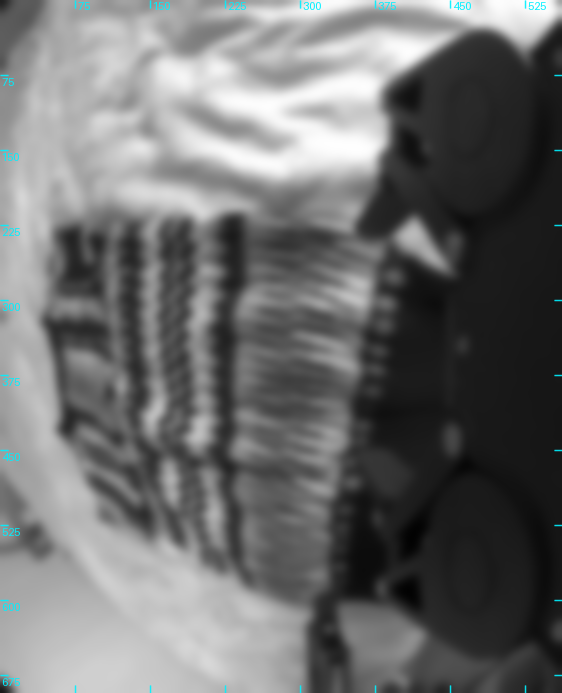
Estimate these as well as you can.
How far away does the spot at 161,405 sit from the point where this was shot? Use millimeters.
About 271 mm.

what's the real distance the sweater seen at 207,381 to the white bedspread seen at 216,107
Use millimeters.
About 206 mm.

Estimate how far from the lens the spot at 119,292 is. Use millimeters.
About 261 mm.

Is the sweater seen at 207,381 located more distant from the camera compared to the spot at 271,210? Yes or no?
Yes.

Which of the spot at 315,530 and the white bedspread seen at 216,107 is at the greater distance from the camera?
The spot at 315,530.

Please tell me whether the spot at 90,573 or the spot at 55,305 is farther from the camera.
The spot at 90,573.

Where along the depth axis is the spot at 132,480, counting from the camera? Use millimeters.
About 328 mm.

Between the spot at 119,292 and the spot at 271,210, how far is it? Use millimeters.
About 163 mm.

